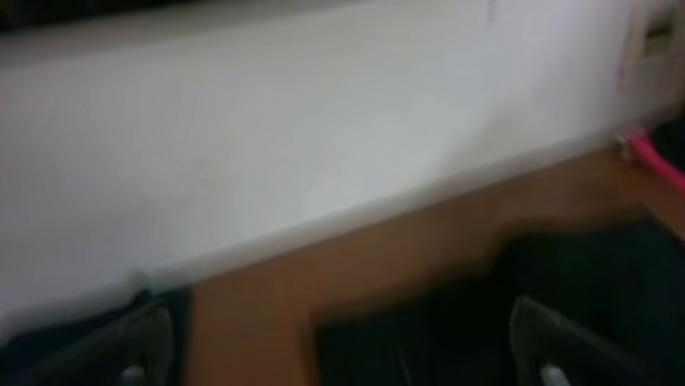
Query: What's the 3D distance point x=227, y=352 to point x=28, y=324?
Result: ~36.2 centimeters
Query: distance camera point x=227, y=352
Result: ~46.9 centimeters
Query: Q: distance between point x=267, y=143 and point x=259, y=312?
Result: ~26.7 centimeters
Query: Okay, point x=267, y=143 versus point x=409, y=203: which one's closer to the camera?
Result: Point x=267, y=143
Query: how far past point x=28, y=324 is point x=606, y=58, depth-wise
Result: ~14.8 centimeters
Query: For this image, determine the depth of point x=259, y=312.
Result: ~52.4 centimeters
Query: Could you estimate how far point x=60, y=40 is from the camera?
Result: ~43.9 centimeters
